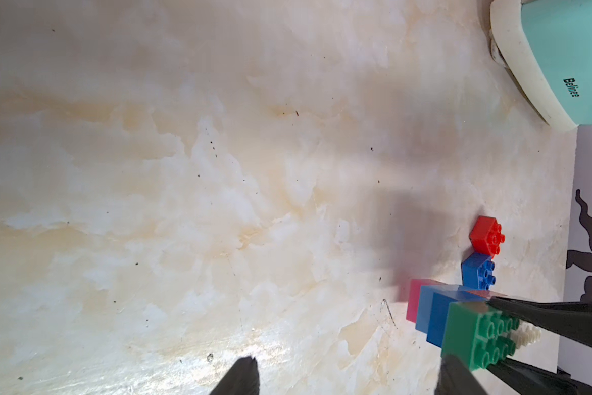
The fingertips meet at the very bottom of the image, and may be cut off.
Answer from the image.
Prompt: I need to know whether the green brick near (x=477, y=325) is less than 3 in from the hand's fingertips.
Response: nope

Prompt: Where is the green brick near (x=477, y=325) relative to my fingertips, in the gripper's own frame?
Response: 3.1 in right, 2.7 in down, 3.1 in forward

